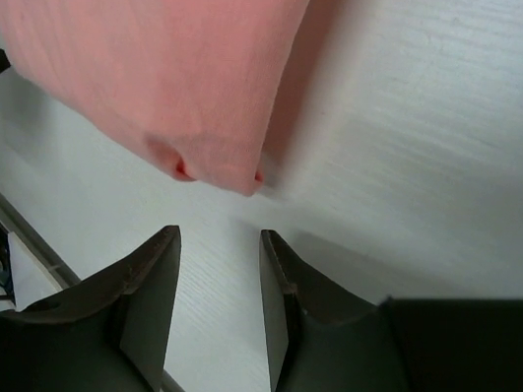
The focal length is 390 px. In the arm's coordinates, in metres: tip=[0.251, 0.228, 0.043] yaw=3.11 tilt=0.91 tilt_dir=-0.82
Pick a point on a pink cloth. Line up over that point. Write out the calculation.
Pink cloth: pixel (165, 47)
Going straight down, the gripper lands at: (265, 220)
Error right in the picture ~ -0.011 m
Error up in the picture ~ 0.070 m
Picture right, in the arm's axes = (cos(yaw), sin(yaw)) = (cos(3.11), sin(3.11)) = (-1.000, 0.032)
Picture up, in the arm's axes = (-sin(yaw), cos(yaw)) = (-0.032, -1.000)
Move = error right * picture right + error up * picture up = -0.011 * (-1.000, 0.032) + 0.070 * (-0.032, -1.000) = (0.009, -0.070) m
Target = tip + move = (0.251, 0.228) + (0.009, -0.070) = (0.260, 0.158) m
Distance to move = sqrt(0.009**2 + (-0.070)**2) = 0.071 m
Lined up before the move (within 0.02 m)? 0.071 >= 0.02, so no
